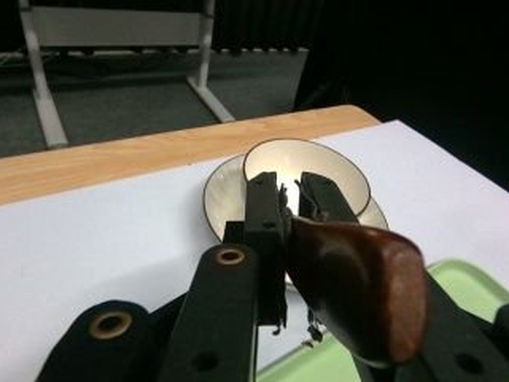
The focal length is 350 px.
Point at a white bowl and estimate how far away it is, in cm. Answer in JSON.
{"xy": [287, 156], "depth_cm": 34.4}
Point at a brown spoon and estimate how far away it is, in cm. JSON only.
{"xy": [369, 296], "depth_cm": 5.5}
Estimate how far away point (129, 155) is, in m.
0.421
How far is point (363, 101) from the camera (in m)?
1.418
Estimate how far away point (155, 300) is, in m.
0.265
